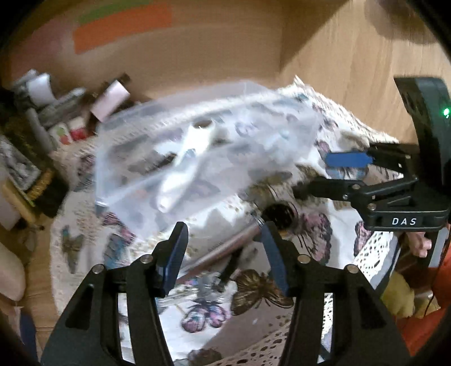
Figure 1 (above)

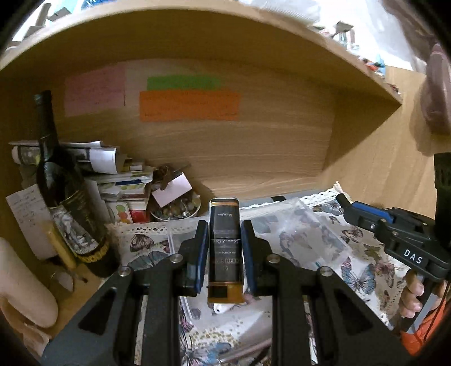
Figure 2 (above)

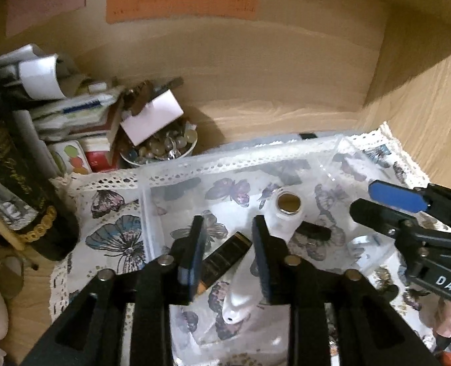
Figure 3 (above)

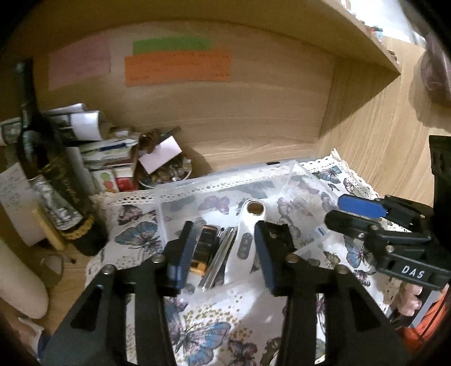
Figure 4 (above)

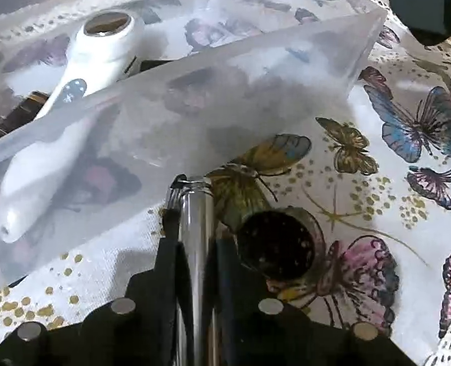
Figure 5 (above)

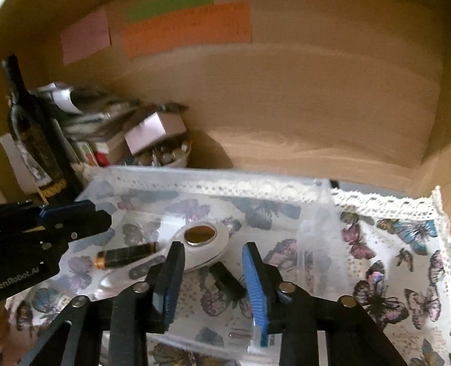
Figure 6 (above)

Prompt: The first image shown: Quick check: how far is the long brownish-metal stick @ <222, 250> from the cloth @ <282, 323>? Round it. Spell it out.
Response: Nine centimetres

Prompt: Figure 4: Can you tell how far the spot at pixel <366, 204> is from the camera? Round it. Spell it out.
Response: Thirteen centimetres

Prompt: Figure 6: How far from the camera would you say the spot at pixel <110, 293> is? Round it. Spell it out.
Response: Sixteen centimetres

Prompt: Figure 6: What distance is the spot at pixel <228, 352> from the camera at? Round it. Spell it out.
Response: Thirteen centimetres

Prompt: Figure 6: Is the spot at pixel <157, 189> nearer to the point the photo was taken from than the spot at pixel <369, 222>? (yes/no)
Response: No

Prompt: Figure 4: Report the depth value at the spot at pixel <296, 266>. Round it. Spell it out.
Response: Seven centimetres

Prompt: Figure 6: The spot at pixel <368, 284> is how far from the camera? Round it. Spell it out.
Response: Sixteen centimetres

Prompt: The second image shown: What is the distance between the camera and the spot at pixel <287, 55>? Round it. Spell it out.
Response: Nineteen centimetres

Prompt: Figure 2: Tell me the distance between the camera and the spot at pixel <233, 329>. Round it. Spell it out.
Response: Seventeen centimetres

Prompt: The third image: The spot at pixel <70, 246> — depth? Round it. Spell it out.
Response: Seventeen centimetres

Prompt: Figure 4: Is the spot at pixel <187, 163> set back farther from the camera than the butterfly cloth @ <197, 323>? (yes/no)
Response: Yes

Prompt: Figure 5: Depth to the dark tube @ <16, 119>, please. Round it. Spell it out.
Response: Fourteen centimetres

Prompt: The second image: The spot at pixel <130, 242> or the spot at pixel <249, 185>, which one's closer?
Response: The spot at pixel <130, 242>

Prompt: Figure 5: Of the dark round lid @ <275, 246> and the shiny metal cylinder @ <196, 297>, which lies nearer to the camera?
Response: The shiny metal cylinder

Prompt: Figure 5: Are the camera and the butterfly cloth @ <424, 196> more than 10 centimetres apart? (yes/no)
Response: Yes

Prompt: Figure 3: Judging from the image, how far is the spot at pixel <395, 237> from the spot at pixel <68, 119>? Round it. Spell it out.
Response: Twenty-eight centimetres

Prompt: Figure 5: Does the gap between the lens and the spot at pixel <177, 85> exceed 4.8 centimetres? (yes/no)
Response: Yes

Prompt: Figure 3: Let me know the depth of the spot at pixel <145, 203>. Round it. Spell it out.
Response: Fifteen centimetres

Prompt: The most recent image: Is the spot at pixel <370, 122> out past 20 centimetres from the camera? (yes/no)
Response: Yes

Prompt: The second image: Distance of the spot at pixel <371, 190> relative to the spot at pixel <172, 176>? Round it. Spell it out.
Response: Forty-eight centimetres

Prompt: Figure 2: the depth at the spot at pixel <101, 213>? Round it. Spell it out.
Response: Twenty-two centimetres

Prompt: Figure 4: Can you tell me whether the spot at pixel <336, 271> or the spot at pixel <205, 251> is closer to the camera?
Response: The spot at pixel <336, 271>

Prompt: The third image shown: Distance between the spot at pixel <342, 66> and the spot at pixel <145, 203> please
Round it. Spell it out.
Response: Forty-one centimetres

